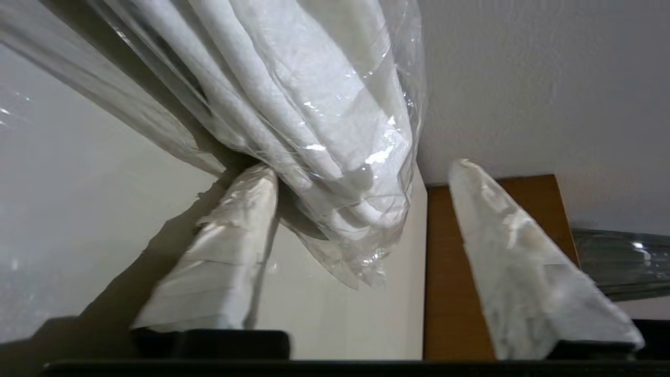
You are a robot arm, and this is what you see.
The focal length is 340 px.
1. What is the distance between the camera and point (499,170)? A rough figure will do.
approx. 18 inches
